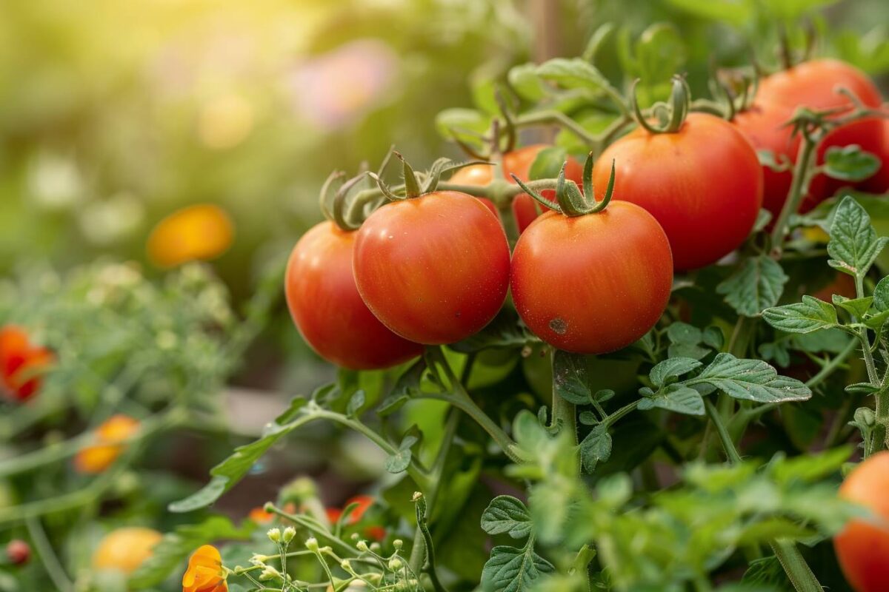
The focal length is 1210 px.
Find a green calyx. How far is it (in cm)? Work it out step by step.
Pixel: (573, 192)
Opposite edges: (524, 192), (613, 190)
Size in the image = √((613 − 524)² + (192 − 190)²) = 89 px
Real size ≈ 3.6 cm
Distance from the camera = focal length × real size ÷ size in the image = 1210 × 3.6 ÷ 89 = 48.9 cm
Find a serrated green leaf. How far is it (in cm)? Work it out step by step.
Pixel: (751, 381)
Opposite edges: (704, 369), (810, 394)
Size in the image = √((810 − 704)² + (394 − 369)²) = 109 px
Real size ≈ 4.3 cm
Distance from the camera = focal length × real size ÷ size in the image = 1210 × 4.3 ÷ 109 = 47.7 cm
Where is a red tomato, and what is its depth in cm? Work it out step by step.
Pixel: (689, 186)
Opposite edges: (610, 145), (755, 221)
Size in the image = √((755 − 610)² + (221 − 145)²) = 164 px
Real size ≈ 7.1 cm
Distance from the camera = focal length × real size ÷ size in the image = 1210 × 7.1 ÷ 164 = 52.4 cm
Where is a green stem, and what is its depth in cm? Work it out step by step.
Pixel: (795, 191)
Opposite edges: (774, 251), (812, 138)
Size in the image = √((812 − 774)² + (251 − 138)²) = 119 px
Real size ≈ 5.6 cm
Distance from the camera = focal length × real size ÷ size in the image = 1210 × 5.6 ÷ 119 = 56.9 cm
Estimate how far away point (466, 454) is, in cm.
62.0
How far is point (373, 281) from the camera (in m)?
0.50
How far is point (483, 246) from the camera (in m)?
0.50
